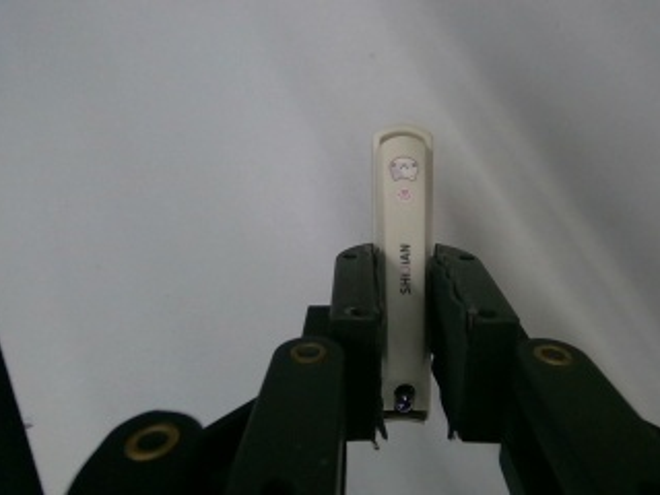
Estimate the distance that separates pixel (130, 194) and the slim cream nail clipper @ (403, 190). Use centimeters. about 12.4 cm
Identify the one closer to the camera: the slim cream nail clipper @ (403, 190) or pixel (19, 283). the slim cream nail clipper @ (403, 190)
Depth to pixel (209, 469), please. Use centimeters. about 6.1 cm
Does pixel (516, 409) lie farther from the camera than pixel (130, 194)? Write 1 for yes and 0 for no. 0
Find the real distance, not the image one, between pixel (444, 112) and pixel (366, 83). Use centimeters. about 3.1 cm
please estimate depth for pixel (444, 112)
Use centimeters. about 15.3 cm
